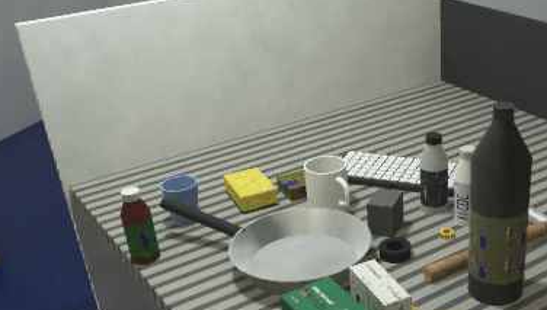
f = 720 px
Can you tell how far the sponge at (250, 191) is from the camera? 1.43 meters.
what is distance of the bottle at (499, 211) to the camera 1.00 meters.
Is the spot at (154, 182) nearer the camera than the spot at (136, 245), or is it the reverse? The spot at (136, 245).
Estimate how far from the lens the spot at (521, 235) is. 1.02 meters.
Could you check which is nearer to the camera, the spot at (345, 259) or the spot at (106, 90)? The spot at (345, 259).
